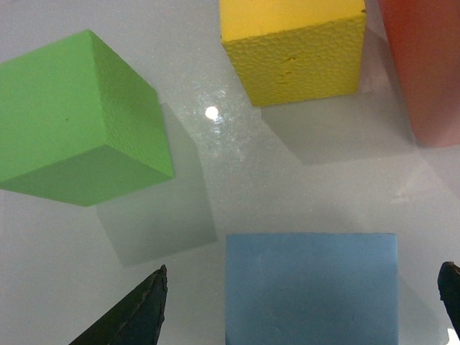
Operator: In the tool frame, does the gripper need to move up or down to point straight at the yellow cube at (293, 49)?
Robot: up
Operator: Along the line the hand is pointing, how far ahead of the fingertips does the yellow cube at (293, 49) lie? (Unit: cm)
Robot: 8.1 cm
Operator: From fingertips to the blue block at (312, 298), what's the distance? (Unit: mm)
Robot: 13 mm
